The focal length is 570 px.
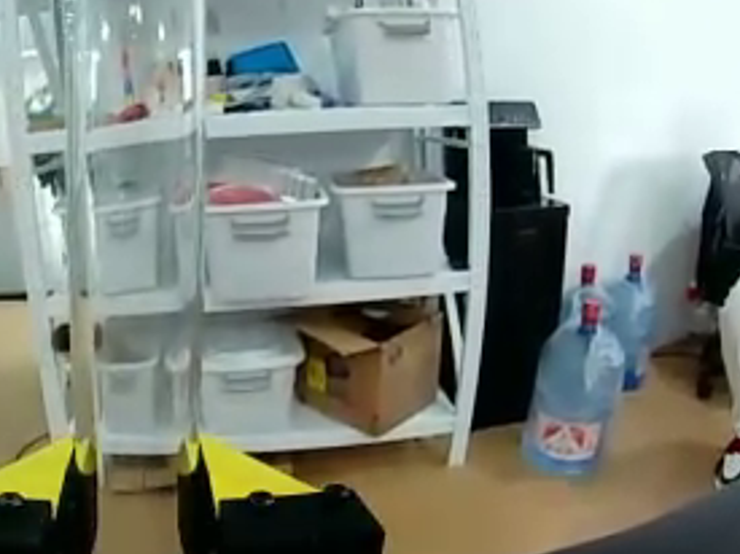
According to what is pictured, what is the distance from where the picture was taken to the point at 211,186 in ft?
3.851

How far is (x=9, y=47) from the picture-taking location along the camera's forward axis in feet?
3.415

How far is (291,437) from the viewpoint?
58.46 inches

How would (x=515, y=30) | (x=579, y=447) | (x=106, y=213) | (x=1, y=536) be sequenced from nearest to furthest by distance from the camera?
1. (x=1, y=536)
2. (x=106, y=213)
3. (x=579, y=447)
4. (x=515, y=30)

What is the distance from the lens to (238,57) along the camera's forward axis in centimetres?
150.4

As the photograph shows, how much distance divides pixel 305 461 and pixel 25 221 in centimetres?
104.2

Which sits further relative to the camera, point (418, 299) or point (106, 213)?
point (418, 299)

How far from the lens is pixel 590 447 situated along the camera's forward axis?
153.6cm

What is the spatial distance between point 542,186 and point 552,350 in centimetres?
54.8

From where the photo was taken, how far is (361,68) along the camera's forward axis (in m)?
1.290

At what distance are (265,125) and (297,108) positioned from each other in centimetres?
9.0

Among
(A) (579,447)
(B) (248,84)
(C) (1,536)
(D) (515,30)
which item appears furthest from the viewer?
(D) (515,30)

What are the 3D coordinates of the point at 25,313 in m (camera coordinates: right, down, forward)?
(-1.854, 0.226, 2.694)

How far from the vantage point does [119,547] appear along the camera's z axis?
87 mm

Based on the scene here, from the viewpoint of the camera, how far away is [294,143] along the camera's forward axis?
5.709 ft

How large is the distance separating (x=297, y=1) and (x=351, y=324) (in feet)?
3.315

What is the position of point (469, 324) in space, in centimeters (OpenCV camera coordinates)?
(27.6, 12.6, 153.1)

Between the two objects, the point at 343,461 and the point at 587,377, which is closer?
the point at 587,377

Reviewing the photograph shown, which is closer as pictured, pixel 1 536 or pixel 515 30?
pixel 1 536

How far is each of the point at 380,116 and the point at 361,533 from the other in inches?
50.78

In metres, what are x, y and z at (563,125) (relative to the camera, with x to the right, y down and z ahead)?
(0.732, -0.507, 1.928)

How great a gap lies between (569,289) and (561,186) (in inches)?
14.51

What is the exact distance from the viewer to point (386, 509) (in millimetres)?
1441
